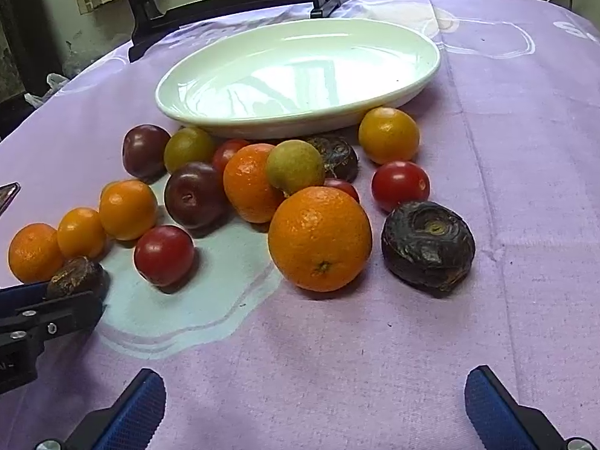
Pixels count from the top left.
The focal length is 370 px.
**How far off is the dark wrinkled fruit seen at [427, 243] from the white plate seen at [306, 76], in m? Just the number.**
0.246

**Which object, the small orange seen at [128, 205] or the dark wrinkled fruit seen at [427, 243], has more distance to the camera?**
small orange

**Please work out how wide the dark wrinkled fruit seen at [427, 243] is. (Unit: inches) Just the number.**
1.7

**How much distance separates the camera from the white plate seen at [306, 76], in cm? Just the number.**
32.3

